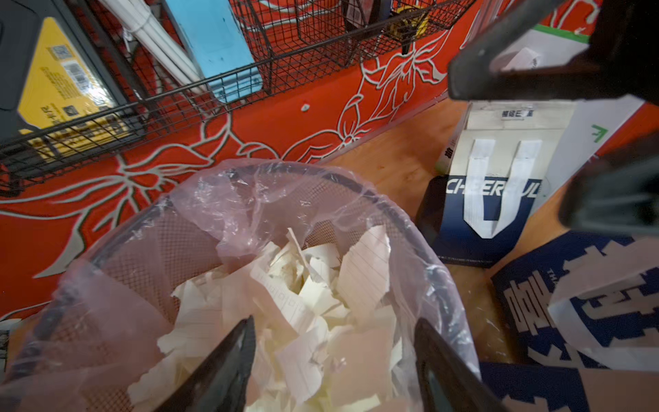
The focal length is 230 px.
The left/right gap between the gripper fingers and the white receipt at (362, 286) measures 2.3 cm to the right.
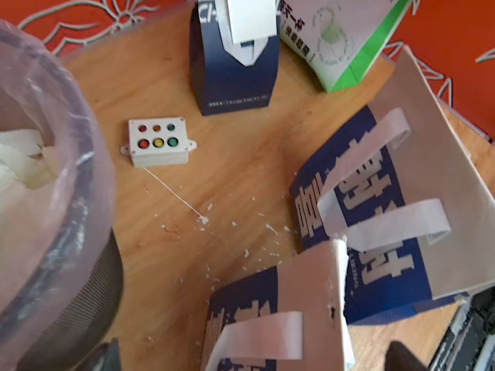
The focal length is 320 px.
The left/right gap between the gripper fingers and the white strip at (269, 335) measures 1.2 cm to the right.
